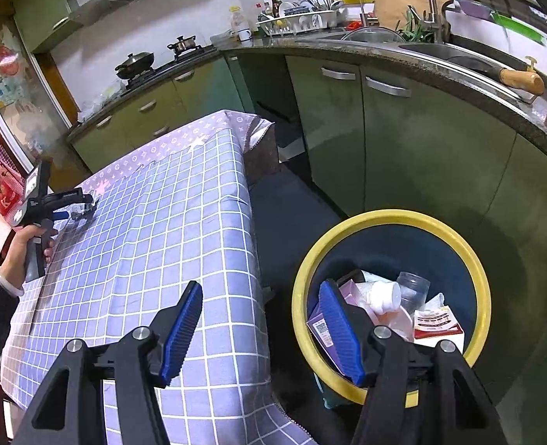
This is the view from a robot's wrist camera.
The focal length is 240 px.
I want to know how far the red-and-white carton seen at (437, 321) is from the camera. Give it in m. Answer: 0.205 metres
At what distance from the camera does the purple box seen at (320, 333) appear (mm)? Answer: 219 millimetres
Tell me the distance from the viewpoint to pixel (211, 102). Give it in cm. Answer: 152.8 centimetres
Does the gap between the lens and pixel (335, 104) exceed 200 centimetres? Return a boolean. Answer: False
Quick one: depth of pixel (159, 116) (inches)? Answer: 56.2 inches
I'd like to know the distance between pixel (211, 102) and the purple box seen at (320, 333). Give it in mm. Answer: 1699 millimetres
